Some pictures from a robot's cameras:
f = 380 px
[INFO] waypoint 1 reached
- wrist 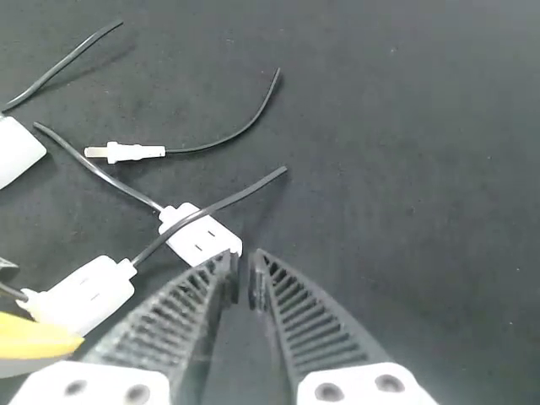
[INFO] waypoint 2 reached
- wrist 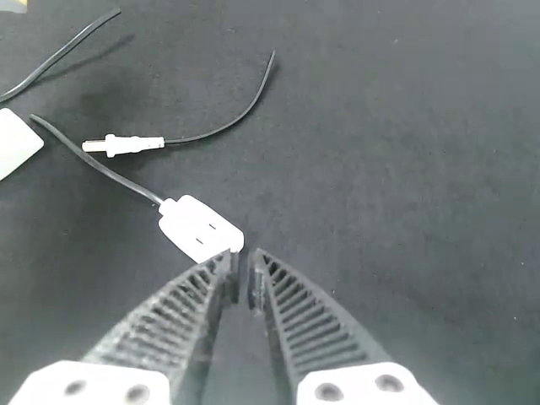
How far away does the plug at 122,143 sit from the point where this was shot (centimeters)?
25.7
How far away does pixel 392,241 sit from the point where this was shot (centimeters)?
25.2
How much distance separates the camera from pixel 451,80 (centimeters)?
30.2
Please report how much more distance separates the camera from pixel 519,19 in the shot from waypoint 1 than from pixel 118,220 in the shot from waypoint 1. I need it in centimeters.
8.5
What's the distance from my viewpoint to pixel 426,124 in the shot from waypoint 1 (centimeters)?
29.5
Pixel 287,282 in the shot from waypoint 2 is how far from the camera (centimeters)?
11.3
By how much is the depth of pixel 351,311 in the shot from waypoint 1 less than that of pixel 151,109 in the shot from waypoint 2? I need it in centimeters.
4.6
